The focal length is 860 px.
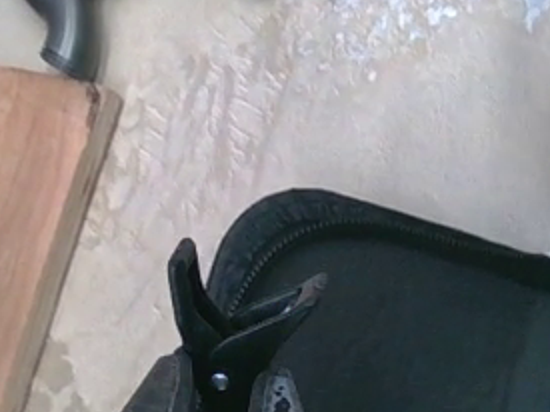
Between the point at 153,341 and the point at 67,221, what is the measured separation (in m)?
0.05

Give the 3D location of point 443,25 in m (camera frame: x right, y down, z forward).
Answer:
(0.052, -0.056, 0.269)

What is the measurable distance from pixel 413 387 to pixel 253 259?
59 mm

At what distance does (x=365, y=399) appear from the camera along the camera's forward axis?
0.765 feet

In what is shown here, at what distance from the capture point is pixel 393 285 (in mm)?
231

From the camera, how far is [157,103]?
29.4 cm

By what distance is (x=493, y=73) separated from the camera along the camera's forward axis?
0.26m

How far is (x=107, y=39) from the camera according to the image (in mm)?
307

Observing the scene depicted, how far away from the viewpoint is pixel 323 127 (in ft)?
0.90

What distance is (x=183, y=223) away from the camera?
0.28 metres

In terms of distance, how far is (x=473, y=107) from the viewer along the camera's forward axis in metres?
0.26

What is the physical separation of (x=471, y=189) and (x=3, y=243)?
152 mm

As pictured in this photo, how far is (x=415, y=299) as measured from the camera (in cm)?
23.4

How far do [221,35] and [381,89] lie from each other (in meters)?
0.06

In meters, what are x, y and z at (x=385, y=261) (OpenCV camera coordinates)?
(0.029, 0.015, 0.226)

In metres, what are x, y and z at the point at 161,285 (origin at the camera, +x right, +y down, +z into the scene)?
(-0.037, 0.026, 0.277)

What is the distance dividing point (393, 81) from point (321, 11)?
3.6cm
